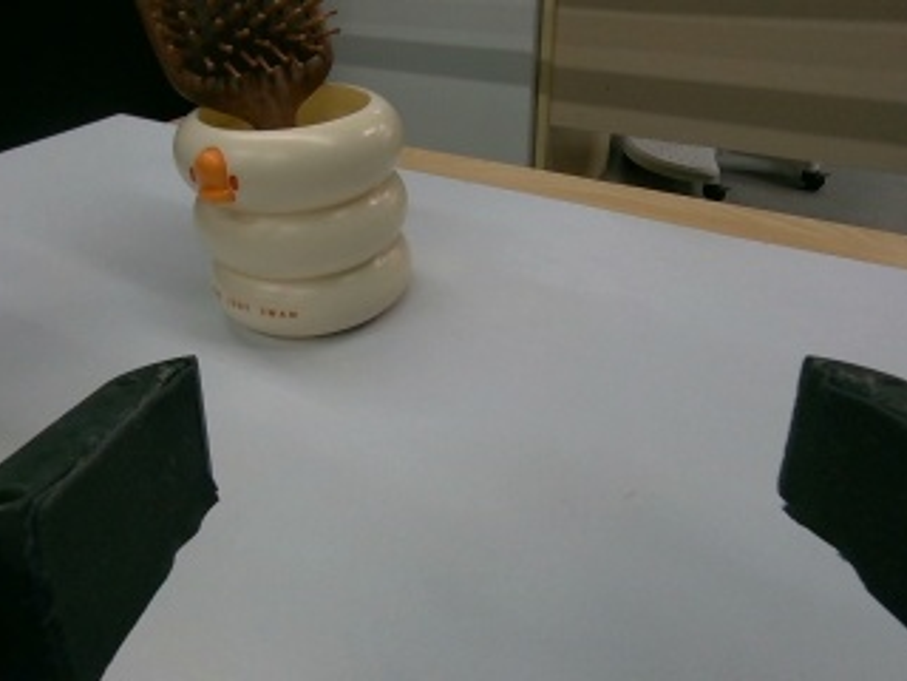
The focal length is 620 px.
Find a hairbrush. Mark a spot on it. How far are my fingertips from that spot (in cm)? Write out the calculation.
Where the fingertips would meet: pixel (486, 375), depth ≈ 11.2 cm
Hairbrush: pixel (245, 58), depth ≈ 26.8 cm
Forward = object depth − fingertip depth = 26.8 − 11.2 = 15.6 cm
Right of the fingertips ≈ -9.3 cm
Down from the fingertips ≈ -12.9 cm
Straight-line distance = √(forward² + right² + down²) = √(15.6² + (-9.3)² + (-12.9)²) = 22.3 cm
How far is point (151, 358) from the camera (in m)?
0.29
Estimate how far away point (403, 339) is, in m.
0.30
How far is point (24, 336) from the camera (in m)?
0.31
